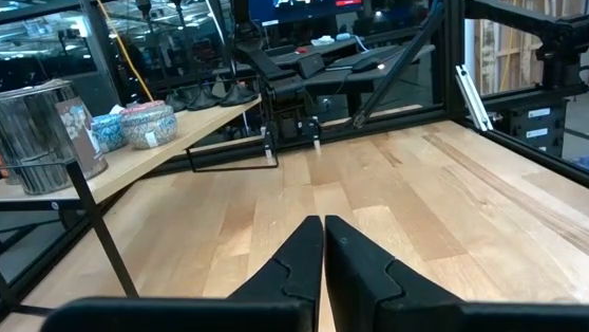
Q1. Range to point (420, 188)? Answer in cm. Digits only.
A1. 49.4

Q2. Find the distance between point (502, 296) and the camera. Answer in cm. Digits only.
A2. 29.4

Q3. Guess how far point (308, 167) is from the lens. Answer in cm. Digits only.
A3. 64.8

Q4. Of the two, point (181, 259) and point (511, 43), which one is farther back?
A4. point (511, 43)

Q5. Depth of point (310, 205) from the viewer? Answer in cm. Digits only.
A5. 50.6

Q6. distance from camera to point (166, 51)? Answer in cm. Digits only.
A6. 284.5

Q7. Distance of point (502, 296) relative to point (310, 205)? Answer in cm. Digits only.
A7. 26.9

